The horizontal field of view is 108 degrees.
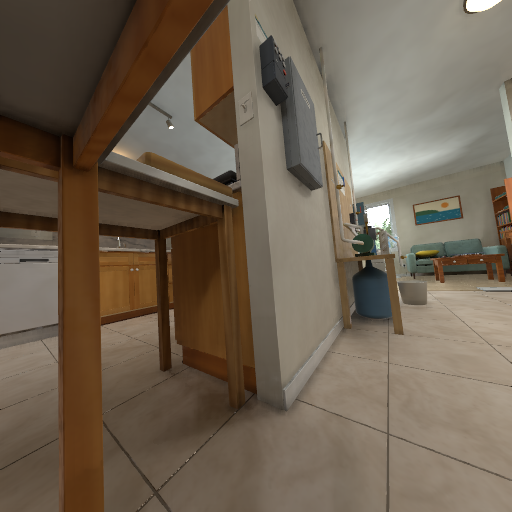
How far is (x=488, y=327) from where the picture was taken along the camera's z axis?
4.083 feet

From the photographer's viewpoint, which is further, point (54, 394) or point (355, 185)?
point (355, 185)

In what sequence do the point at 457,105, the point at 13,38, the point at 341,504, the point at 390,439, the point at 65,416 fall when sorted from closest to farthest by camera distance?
the point at 13,38 < the point at 65,416 < the point at 341,504 < the point at 390,439 < the point at 457,105

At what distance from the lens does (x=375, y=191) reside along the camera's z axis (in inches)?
205.05

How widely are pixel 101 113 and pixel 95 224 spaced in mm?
185

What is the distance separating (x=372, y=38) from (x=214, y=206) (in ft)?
7.396

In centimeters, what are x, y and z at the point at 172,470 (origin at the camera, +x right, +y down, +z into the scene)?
(-22.4, 57.6, 49.2)

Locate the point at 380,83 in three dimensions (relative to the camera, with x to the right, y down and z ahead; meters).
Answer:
(1.369, -1.897, 2.016)

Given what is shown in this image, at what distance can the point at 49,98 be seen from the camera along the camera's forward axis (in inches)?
9.70

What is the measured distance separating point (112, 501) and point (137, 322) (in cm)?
205.5

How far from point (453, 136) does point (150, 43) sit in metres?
4.772

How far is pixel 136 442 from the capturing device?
58.5 cm

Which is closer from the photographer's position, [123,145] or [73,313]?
[73,313]

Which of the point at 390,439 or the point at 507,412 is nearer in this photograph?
the point at 390,439

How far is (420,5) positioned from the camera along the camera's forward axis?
4.638 feet

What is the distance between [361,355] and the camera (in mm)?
1010

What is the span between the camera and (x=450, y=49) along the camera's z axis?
1735mm

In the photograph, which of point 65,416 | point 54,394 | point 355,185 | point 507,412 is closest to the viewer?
point 65,416

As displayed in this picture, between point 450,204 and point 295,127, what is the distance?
5.797 m

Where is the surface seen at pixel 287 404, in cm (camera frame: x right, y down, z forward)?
(11.4, 53.9, 66.5)

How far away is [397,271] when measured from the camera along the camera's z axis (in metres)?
5.044

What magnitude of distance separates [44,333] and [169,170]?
2447 mm

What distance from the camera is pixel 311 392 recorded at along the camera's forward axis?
0.750 metres
